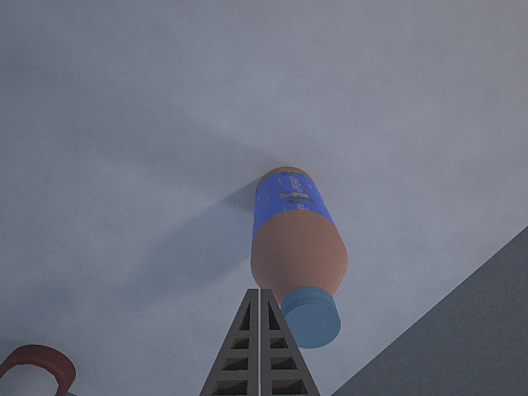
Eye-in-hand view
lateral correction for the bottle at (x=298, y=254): right
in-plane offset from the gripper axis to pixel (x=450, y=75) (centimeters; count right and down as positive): (+17.6, -8.6)
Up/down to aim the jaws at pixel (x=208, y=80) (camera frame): up
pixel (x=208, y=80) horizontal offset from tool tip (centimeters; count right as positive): -4.6
